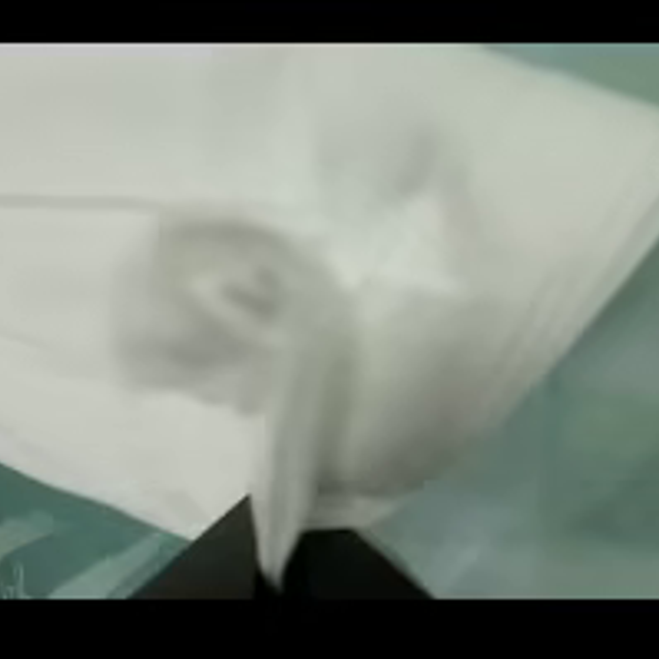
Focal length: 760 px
- Say which is nearer to the lens: point [617, 548] or point [392, 538].
- point [617, 548]
- Depth of point [548, 471] from the viewer? No need to be exact. Spell it out.
- twenty centimetres
- Which is closest to the camera between point [418, 538] and point [601, 432]?
- point [601, 432]
- What's the distance from my viewpoint to point [640, 541]? No need to be exact. Spell it out.
- nineteen centimetres
- Can you tell how far point [326, 564] is from the camera? No need to be exact. Spell it out.
- fourteen centimetres
- How much is the distance from point [601, 432] to point [640, 541]? No need to be exact. Spell it out.
- three centimetres
- Could you work out the distance between point [418, 538] and point [392, 538]? No need to be exact. Spell it out.
- one centimetre
